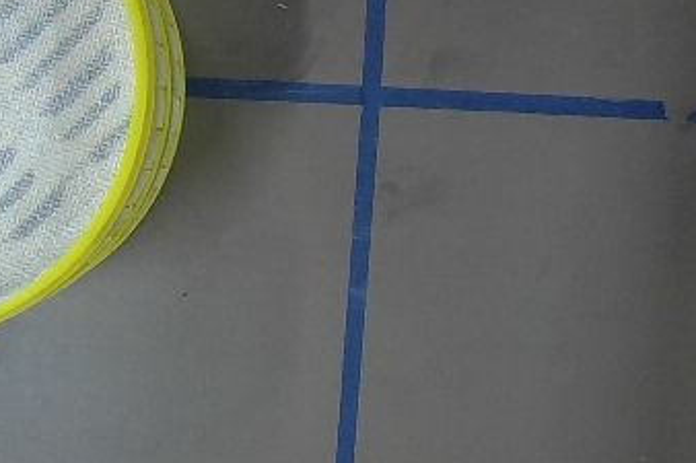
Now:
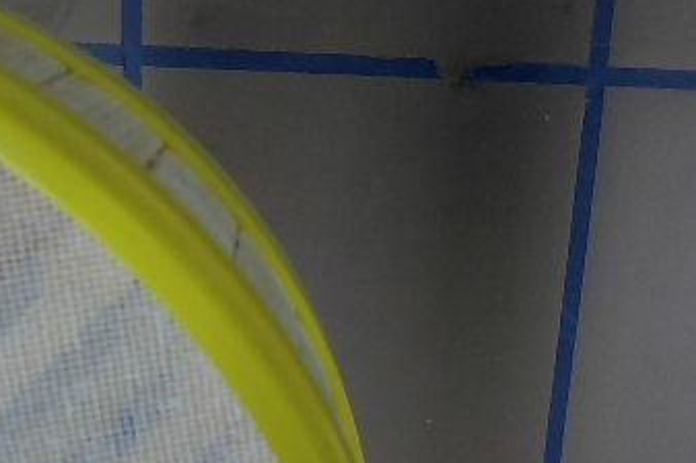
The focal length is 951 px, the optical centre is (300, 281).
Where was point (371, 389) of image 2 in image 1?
[585, 424]
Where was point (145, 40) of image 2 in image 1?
[384, 81]
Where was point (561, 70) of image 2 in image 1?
out of view
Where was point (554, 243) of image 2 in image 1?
out of view
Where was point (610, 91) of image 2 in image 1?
out of view
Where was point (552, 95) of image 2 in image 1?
out of view
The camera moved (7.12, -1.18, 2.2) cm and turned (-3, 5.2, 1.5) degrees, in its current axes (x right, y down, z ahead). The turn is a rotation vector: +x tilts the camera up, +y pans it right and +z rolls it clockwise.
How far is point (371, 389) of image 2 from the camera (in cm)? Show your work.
Match in image 1: (585, 424)
Lens distortion: small
With the camera's turn undone = (585, 424) rotated by (3, -5.2, -1.5) degrees = (495, 365)
Disparity in x = 495 − 371 = 124 px
Pixels from centre = 495 − 300 = 195 px
Depth = (focal length × move right − pixels from centre × move ahead) / disparity = (951 × 7.12 − 195 × 2.2) / 124 = (6771.12 − 429) / 124 = 6342.12 / 124 = 51.1 cm
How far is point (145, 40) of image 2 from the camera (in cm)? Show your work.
Match in image 1: (384, 81)
Lens distortion: small
With the camera's turn undone = (384, 81) rotated by (3, -5.2, -1.5) degrees = (292, 28)
Disparity in x = 292 − 145 = 147 px
Pixels from centre = 292 − 300 = -8 px
Depth = (focal length × move right − pixels from centre × move ahead) / disparity = (951 × 7.12 − (-8) × 2.2) / 147 = (6771.12 − (-17.6)) / 147 = 6788.72 / 147 = 46.2 cm
